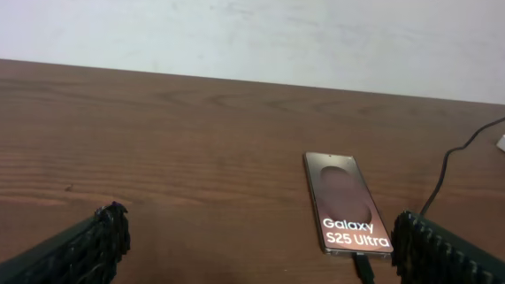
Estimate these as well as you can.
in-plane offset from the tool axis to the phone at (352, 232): right: 9.7 centimetres, down: 16.3 centimetres
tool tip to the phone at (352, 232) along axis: 15.2 centimetres
